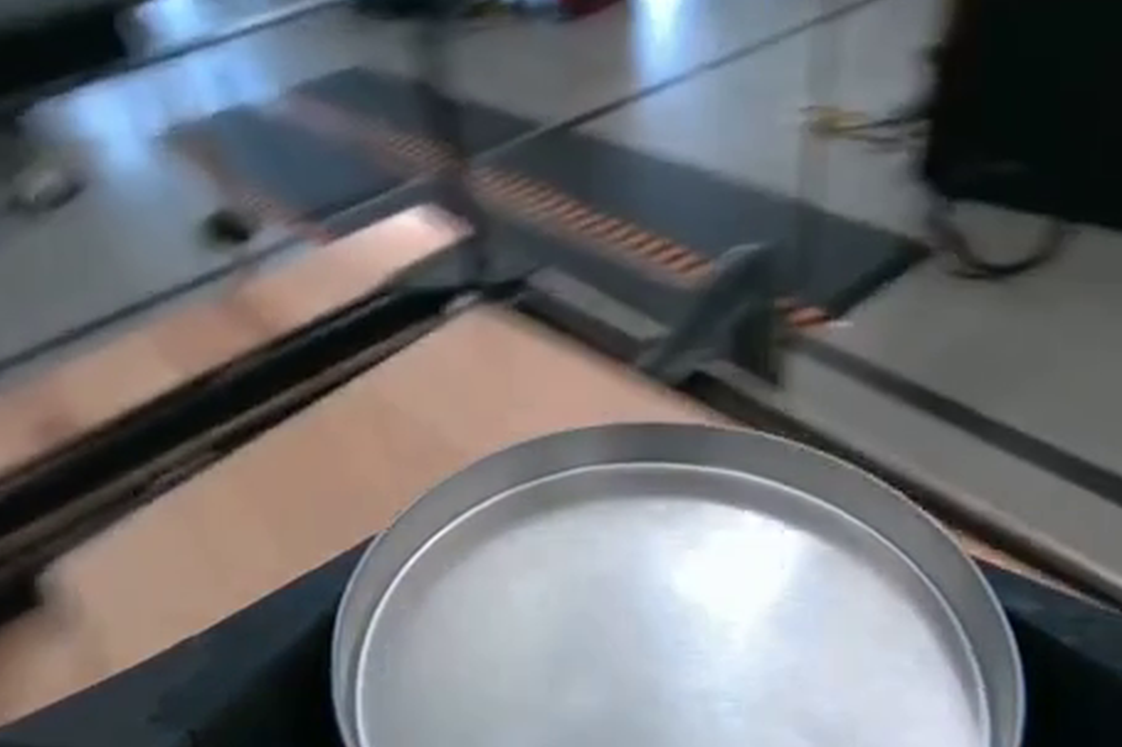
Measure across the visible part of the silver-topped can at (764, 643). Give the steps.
True span ≈ 6.9 cm
Opposite edges: (334, 643), (1017, 643)
Span in pixels = 1017 − 334 = 683 px
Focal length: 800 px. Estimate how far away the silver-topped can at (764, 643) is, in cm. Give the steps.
Depth = focal length × true span / span in pixels = 800 × 6.9 / 683 = 8.1 cm
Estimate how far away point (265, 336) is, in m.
0.43
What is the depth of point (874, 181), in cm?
234.5
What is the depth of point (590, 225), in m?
2.29
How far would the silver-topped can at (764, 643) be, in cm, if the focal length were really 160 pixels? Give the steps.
Depth = focal length × true span / span in pixels = 160 × 6.9 / 683 = 1.6 cm
